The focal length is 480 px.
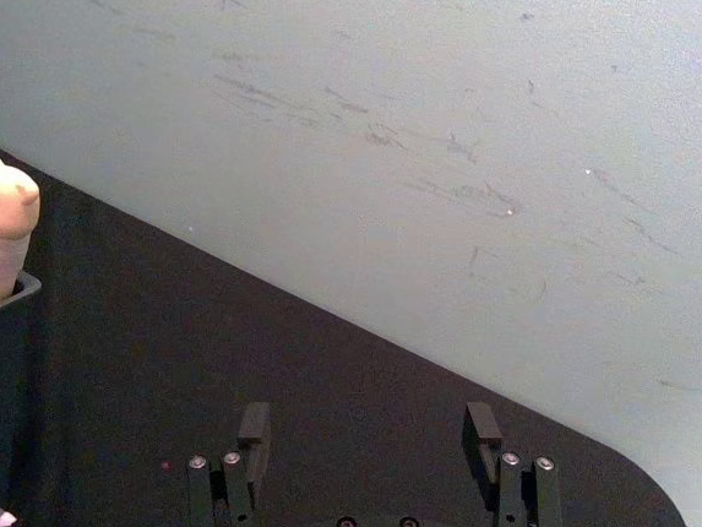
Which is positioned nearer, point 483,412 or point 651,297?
point 483,412

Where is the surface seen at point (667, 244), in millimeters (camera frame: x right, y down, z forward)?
(241, -15, 368)

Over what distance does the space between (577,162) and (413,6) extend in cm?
16.8

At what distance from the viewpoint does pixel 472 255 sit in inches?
16.04

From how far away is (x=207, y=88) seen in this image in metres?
0.416

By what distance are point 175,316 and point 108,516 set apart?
0.162 metres

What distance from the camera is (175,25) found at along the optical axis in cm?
40.3

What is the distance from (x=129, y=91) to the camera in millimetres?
435

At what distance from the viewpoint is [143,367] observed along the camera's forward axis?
311mm

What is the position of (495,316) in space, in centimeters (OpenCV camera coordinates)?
(12.6, 4.6, 42.2)

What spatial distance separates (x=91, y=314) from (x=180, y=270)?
0.317 ft

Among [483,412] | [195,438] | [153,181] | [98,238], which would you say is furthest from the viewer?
[153,181]

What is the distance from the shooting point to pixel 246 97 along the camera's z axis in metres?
0.409

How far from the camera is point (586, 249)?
38.3cm

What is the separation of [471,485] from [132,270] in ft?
1.010

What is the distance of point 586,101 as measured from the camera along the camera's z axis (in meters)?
0.346

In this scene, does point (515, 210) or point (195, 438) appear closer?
point (195, 438)

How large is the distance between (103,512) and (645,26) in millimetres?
429

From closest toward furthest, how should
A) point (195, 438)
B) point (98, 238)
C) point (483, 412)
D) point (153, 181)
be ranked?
point (483, 412)
point (195, 438)
point (98, 238)
point (153, 181)

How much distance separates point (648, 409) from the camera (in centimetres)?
41.9

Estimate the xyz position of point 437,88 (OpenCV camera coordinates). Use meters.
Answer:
(0.066, -0.133, 0.368)

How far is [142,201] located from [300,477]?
1.051ft

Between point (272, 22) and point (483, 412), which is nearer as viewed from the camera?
point (483, 412)
